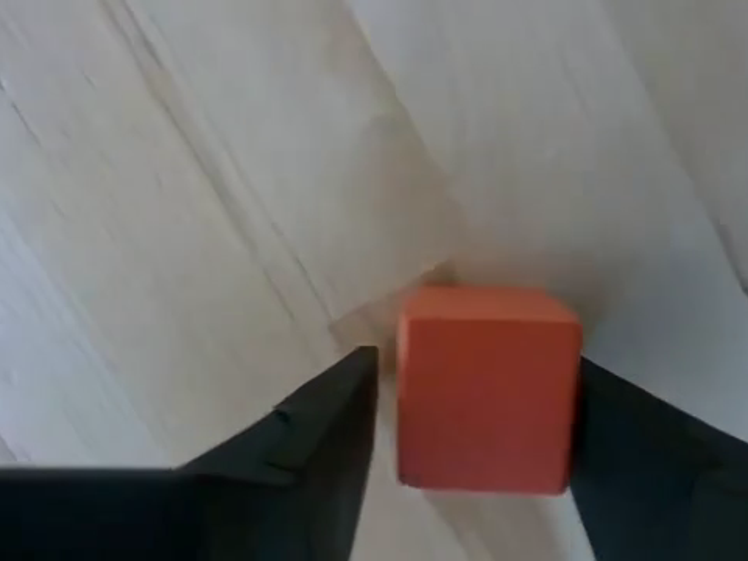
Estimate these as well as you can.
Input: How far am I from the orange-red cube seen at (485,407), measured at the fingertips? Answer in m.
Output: 0.026
